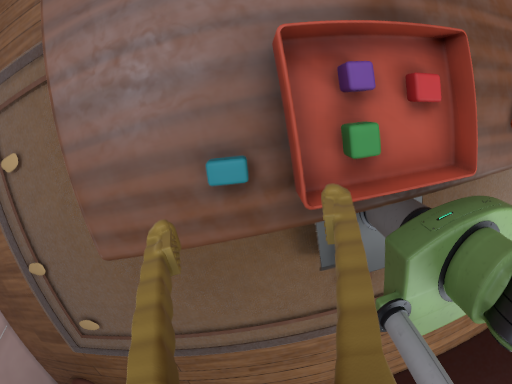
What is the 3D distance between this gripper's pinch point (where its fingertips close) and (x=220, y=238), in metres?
0.192

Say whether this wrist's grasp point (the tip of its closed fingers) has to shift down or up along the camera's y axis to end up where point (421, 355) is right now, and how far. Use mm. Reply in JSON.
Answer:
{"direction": "down", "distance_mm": 254}

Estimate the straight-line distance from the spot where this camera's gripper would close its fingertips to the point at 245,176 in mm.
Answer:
135

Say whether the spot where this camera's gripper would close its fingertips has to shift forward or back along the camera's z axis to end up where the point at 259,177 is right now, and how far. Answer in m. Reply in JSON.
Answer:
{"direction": "forward", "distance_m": 0.157}

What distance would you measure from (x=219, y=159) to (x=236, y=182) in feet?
0.110

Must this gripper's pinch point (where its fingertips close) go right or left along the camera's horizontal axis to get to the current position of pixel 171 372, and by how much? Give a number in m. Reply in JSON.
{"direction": "left", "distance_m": 0.021}

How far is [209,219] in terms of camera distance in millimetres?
344

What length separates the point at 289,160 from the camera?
32.4 centimetres

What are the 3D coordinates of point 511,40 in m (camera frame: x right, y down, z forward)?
(0.471, -0.279, 0.263)

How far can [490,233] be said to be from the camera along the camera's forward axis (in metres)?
0.374

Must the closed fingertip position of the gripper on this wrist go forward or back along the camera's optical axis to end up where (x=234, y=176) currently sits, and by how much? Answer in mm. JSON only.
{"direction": "forward", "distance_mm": 129}

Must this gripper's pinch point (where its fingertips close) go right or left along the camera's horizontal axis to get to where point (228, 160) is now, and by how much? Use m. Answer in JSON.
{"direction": "left", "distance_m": 0.026}

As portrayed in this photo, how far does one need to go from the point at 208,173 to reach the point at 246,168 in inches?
1.73

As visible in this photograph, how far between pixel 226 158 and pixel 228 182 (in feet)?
0.093

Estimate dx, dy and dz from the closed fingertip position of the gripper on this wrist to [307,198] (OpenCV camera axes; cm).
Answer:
(6.6, -1.0, 13.8)

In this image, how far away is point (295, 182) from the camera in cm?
32.1

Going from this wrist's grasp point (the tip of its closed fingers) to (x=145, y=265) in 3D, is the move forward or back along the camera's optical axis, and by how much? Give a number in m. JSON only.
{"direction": "back", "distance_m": 0.052}

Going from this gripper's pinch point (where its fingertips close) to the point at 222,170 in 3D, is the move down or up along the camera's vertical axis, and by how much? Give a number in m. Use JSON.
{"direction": "up", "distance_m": 0.042}

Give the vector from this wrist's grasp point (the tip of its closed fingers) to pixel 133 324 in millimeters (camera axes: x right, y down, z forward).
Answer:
(-39, 29, -94)

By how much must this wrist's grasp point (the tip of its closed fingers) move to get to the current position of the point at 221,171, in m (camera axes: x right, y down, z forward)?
(-0.035, -0.041, 0.127)
